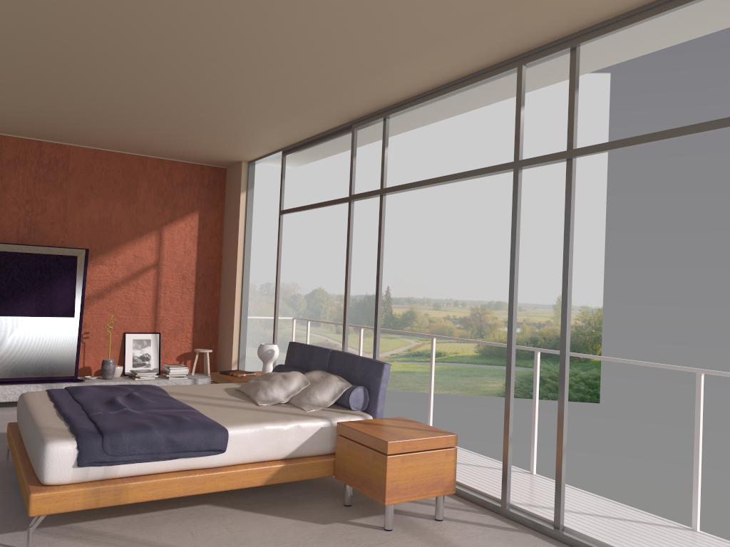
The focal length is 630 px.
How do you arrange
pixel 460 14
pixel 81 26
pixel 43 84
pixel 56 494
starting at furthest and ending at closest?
pixel 43 84, pixel 81 26, pixel 460 14, pixel 56 494

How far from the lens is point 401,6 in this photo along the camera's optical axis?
3.70 metres

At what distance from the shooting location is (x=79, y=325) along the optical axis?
7491 millimetres

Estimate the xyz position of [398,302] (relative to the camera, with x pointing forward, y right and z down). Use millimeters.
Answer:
(25064, 1314, 1145)

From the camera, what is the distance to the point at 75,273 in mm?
7500

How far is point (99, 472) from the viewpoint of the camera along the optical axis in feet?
12.0

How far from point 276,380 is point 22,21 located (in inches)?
123

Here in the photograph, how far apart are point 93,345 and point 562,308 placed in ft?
20.3

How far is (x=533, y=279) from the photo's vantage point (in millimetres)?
24442

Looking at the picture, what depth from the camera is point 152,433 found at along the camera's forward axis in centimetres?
379

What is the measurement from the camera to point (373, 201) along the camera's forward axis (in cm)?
2533

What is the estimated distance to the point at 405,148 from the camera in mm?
25240

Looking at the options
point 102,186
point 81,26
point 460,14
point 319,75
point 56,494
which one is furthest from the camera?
point 102,186

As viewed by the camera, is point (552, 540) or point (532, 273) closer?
point (552, 540)

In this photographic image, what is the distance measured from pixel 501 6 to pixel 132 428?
10.8ft

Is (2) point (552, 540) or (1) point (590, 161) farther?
(1) point (590, 161)

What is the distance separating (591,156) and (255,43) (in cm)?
2231

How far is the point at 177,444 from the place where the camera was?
12.6 feet

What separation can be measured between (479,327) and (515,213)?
20748mm

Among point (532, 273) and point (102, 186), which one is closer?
point (102, 186)

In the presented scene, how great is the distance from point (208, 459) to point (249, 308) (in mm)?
22106

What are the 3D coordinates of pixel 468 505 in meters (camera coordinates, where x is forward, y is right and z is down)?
(4.48, 0.73, 1.64)

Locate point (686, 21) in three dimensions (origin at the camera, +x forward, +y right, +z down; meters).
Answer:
(3.74, 1.90, -1.49)
